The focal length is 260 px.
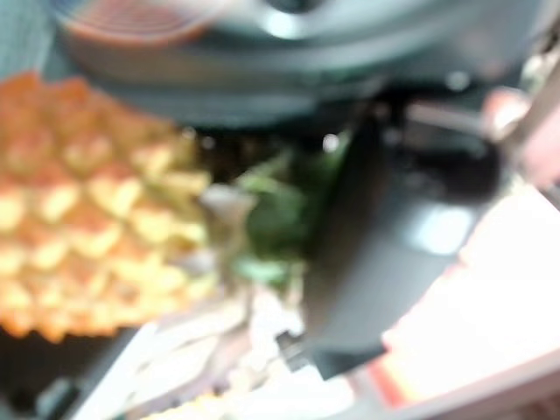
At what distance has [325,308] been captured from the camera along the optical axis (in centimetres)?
6.8

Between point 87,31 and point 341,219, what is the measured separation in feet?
0.21

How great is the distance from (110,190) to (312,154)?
0.06 meters

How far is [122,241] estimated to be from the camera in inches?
3.44

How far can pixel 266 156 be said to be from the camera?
90 millimetres

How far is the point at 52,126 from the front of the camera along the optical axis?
78 mm

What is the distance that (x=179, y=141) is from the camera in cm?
8.6

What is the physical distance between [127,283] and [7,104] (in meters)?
0.07

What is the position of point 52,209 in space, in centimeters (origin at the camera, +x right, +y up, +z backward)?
(-7.1, 0.3, -7.8)

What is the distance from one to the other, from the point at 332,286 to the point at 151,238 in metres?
0.07

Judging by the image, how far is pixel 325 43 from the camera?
4.8cm

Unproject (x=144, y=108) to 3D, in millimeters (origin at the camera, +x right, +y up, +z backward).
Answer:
(-35, 27, -63)

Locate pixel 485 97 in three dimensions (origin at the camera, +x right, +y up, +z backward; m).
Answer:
(0.040, 0.026, -0.055)

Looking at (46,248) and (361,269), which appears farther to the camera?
(46,248)

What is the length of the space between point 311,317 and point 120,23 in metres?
0.08

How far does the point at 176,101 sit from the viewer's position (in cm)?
6.2

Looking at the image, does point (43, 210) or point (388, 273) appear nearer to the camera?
point (388, 273)

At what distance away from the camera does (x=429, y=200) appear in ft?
0.22

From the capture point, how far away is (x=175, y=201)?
0.289 ft

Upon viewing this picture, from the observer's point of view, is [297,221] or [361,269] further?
[297,221]

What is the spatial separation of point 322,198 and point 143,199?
0.185 ft
